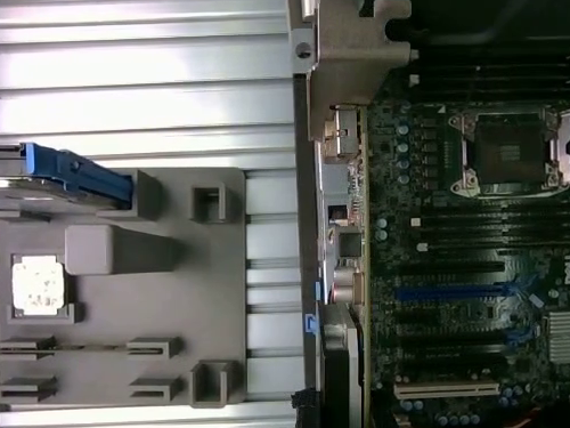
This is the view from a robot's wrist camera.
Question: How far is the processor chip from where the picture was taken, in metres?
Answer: 0.376 m

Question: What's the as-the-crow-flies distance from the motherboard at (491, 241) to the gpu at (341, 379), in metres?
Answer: 0.284 m

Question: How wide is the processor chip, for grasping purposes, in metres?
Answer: 0.045 m

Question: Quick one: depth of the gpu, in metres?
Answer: 0.139 m

